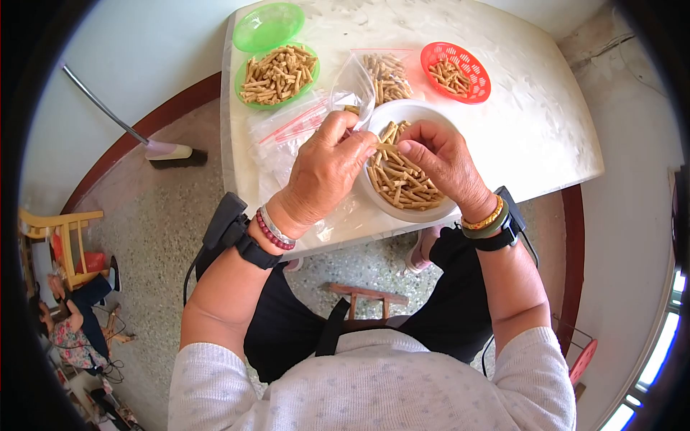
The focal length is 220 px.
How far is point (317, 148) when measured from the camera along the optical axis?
198 millimetres

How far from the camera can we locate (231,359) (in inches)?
7.50

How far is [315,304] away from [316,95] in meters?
0.73

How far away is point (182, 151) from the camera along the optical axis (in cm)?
62.4

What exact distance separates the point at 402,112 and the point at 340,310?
42.6 cm

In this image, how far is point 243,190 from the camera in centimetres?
36.3

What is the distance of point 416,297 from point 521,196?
58.7 centimetres

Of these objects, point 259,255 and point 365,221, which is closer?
point 259,255

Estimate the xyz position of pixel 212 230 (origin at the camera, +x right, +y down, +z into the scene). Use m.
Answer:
(-0.168, 0.010, 0.225)

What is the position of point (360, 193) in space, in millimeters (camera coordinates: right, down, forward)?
(13, -47, 372)

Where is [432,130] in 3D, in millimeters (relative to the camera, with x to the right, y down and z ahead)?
(89, -102, 222)

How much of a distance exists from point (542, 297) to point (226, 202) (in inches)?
17.44

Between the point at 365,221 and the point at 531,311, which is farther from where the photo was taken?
the point at 365,221

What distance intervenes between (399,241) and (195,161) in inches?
35.93

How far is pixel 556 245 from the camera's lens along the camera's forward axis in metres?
0.92

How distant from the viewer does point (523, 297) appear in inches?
8.84

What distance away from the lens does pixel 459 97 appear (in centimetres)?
34.4

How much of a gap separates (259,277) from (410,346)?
10.89 inches

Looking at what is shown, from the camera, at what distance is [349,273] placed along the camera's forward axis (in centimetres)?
81.3

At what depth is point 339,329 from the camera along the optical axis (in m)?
0.38
